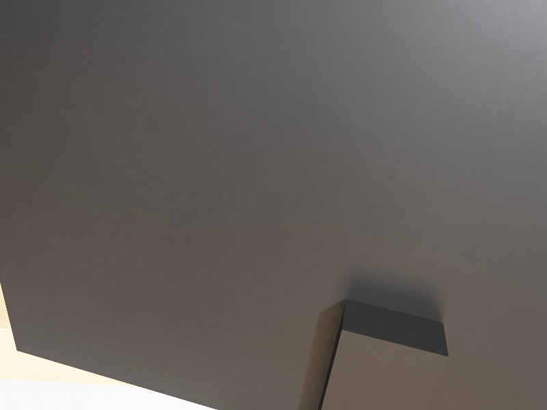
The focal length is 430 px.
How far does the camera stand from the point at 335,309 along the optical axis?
10.18 inches

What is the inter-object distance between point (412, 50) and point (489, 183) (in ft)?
0.24

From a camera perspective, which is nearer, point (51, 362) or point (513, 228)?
point (513, 228)

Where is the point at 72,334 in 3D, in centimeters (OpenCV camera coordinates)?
(-15.2, 9.8, 32.7)

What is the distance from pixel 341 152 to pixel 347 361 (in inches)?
4.54

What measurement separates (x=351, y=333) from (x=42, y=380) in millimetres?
426

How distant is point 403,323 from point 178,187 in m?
0.15

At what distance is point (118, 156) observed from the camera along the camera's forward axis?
0.803 ft

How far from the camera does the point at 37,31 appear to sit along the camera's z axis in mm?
222

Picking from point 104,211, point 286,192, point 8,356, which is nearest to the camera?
point 286,192

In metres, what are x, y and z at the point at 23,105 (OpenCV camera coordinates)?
(-0.141, -0.056, 0.244)

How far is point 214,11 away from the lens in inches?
7.76

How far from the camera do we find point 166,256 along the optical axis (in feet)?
0.89

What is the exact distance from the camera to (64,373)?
0.49 metres

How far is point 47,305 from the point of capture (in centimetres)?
31.9

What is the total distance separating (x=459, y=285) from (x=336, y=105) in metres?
0.12

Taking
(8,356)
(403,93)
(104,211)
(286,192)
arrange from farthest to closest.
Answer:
(8,356), (104,211), (286,192), (403,93)

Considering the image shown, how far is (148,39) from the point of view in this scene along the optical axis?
210 mm

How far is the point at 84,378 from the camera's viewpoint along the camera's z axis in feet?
1.62

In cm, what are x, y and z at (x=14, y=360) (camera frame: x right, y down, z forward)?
(-28.5, 17.1, 47.8)

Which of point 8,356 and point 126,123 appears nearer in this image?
point 126,123

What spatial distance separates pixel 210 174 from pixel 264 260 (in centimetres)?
5.9

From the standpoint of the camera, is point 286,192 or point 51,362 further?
point 51,362
